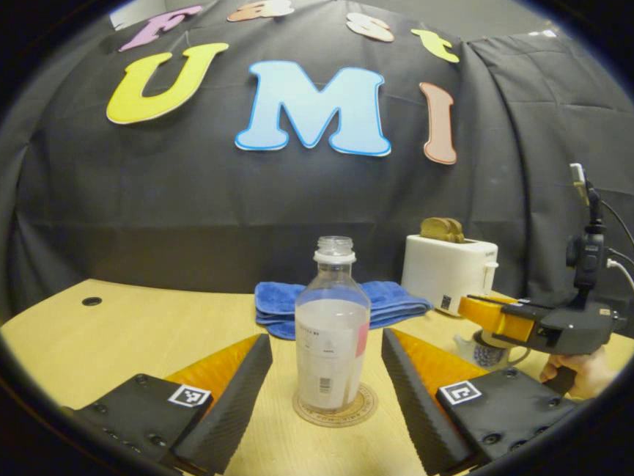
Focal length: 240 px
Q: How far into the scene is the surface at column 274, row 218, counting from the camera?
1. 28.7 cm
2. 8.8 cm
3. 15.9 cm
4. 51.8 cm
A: 4
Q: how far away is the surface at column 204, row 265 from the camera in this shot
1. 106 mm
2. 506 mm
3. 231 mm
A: 2
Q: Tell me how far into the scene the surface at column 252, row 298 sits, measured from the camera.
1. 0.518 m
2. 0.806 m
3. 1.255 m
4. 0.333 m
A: 1
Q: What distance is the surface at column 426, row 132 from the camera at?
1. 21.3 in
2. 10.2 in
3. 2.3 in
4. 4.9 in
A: 1
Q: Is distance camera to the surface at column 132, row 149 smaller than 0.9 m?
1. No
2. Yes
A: 2
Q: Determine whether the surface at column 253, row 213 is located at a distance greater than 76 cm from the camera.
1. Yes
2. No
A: 2
